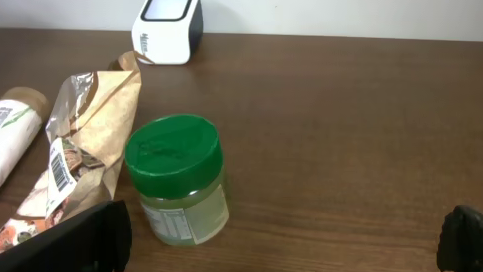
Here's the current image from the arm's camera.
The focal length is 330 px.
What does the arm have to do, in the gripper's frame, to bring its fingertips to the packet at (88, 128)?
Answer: 0.159 m to the left, 0.058 m down, 0.160 m forward
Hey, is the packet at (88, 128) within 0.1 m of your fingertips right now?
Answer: no
